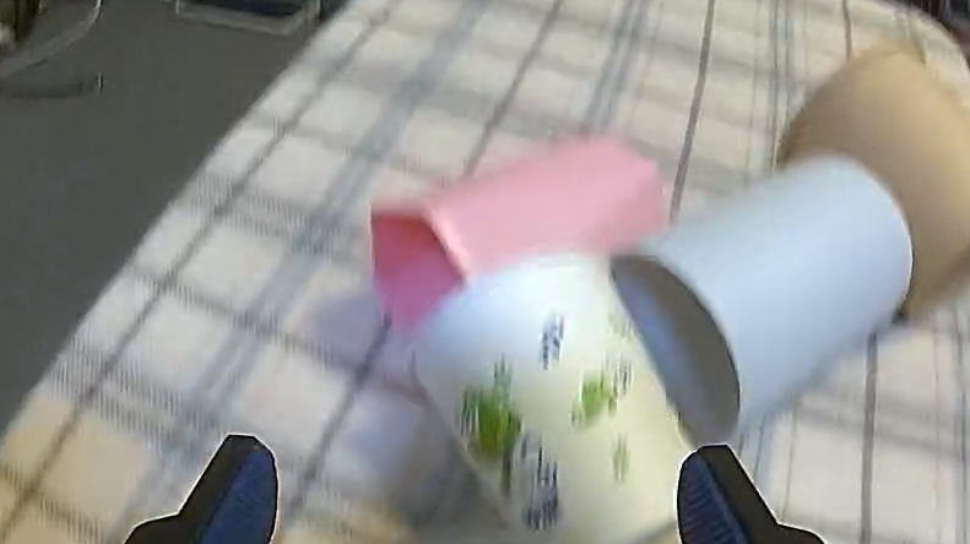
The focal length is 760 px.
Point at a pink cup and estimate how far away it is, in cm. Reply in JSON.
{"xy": [518, 229], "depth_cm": 22.8}
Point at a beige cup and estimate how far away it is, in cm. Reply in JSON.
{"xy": [910, 168], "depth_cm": 24.4}
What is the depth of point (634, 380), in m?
0.196
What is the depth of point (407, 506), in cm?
23.2
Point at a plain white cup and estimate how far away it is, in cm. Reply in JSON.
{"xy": [775, 290], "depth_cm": 21.1}
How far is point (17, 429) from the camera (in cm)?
24.1
